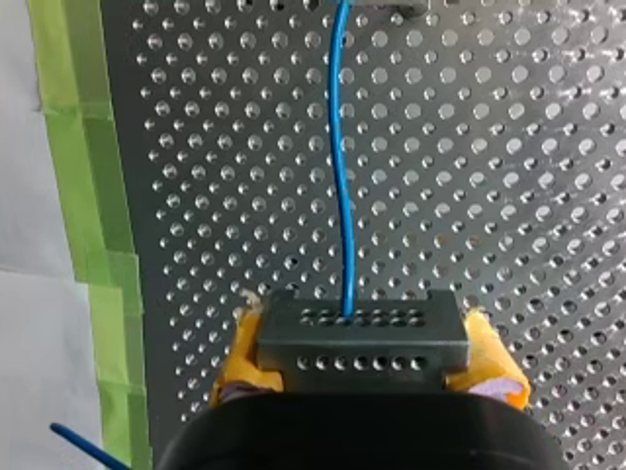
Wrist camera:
camera to the perforated table at (570, 196) distance pls
Answer: 13.5 inches.
camera to the spot at (517, 239) distance pls
Answer: 14.1 inches.
camera to the spot at (38, 204) distance pls
Answer: 17.0 inches.
camera to the spot at (503, 46) distance pls
Answer: 12.9 inches.
camera to the spot at (214, 100) distance pls
Answer: 14.9 inches.
camera to the spot at (488, 79) distance pls
Answer: 13.2 inches.
I need to know if the spot at (613, 396) is closer than 10 inches to the camera.
Answer: No.
